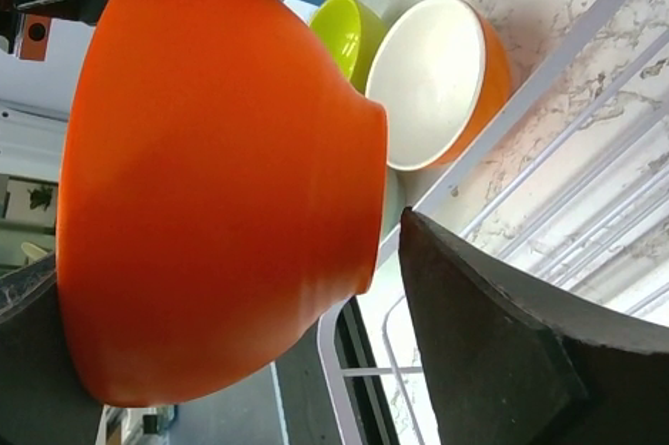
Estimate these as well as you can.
How far in front of the tool tip does the lime-yellow bowl at (347, 24) sit along the tool axis, ignoring sideways offset?
Answer:
Still 33 centimeters.
How far in front of the tool tip does the white-inside bowl at (425, 77) sit along the tool axis, ignoring sideways offset?
Answer:
Still 23 centimeters.
How far in front of the tool tip does the dish rack at (635, 203) sit along the tool axis, ignoring sideways offset?
Answer:
Still 8 centimeters.
Align with the white-inside bowl at (425, 77): left or right?
Answer:
Right, judging by the image.
The lime-yellow bowl at (347, 24) sits on which side of the fingers, left or right?
Answer:
For the lime-yellow bowl at (347, 24), it's right.
